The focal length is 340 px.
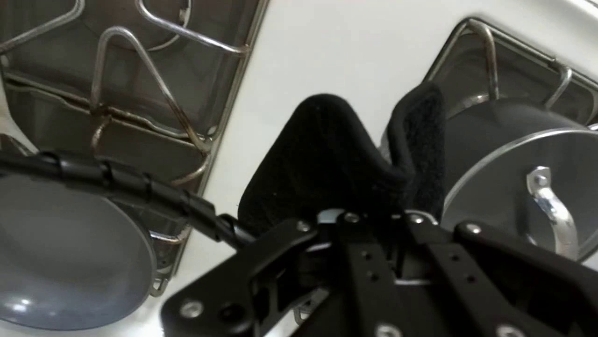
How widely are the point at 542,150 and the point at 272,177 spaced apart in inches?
8.22

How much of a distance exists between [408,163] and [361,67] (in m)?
0.216

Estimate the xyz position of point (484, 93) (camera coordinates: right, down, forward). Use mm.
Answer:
(200, -83, 375)

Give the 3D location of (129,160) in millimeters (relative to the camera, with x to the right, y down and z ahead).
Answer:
(-195, -10, 388)

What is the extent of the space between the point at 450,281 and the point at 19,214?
420 mm

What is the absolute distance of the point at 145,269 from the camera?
0.350 meters

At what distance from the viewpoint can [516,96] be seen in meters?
0.372

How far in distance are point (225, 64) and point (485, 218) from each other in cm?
27.1

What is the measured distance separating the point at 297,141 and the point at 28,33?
0.296 meters

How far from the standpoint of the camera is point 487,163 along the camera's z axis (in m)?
0.254

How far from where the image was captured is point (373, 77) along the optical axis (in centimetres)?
34.3

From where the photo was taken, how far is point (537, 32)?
1.087ft

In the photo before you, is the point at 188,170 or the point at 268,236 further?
the point at 188,170

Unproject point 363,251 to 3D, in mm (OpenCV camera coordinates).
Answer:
(18, 24, 100)

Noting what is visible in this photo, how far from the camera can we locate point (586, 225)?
296 mm

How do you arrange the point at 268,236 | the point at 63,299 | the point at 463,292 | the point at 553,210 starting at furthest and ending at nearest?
the point at 63,299
the point at 553,210
the point at 268,236
the point at 463,292

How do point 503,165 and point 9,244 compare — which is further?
point 9,244

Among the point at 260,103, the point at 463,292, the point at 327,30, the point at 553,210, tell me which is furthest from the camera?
the point at 260,103

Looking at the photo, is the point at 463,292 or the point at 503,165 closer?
the point at 463,292

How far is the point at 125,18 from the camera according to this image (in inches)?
11.67

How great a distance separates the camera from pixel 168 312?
79 mm

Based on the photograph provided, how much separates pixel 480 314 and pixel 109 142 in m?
0.394

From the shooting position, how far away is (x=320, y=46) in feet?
1.061
